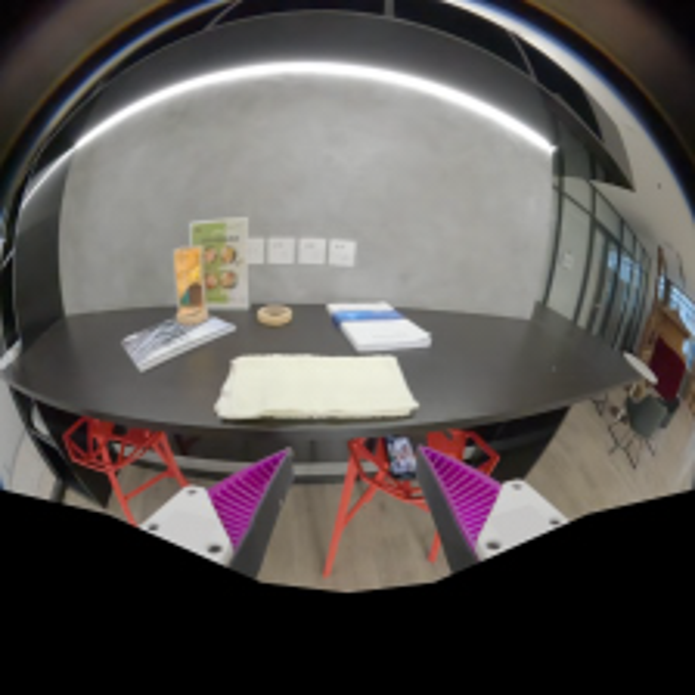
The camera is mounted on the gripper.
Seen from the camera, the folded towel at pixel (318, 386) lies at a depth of 49.8 centimetres.
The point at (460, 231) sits 90.4 centimetres from the camera.
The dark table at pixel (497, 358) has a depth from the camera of 69.8 centimetres.
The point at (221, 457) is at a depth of 124.5 centimetres.
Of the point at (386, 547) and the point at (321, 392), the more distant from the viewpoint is the point at (386, 547).
